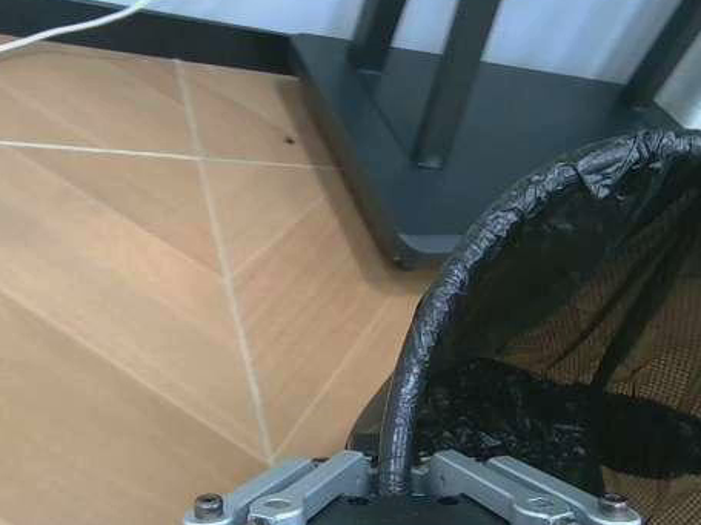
Q1. Measure how much further back pixel column 329, row 201 is relative to pixel column 11, row 194.
A1. 14.9 cm

Q2. How far does the camera sit from pixel column 349, row 306?
A2. 62.7 cm

Q3. Next: pixel column 215, row 37 or pixel column 418, row 257, which is closer to the camera?
A3. Pixel column 418, row 257

Q4. Tell me the distance between the camera and pixel column 669, row 16.
A4. 107.3 cm

Q5. How far off is pixel column 627, row 37 from whoever took this picture?
A5. 109.0 cm

Q6. I'm wondering how far pixel column 329, row 201 is from pixel column 418, row 257.
A6. 18.9 cm

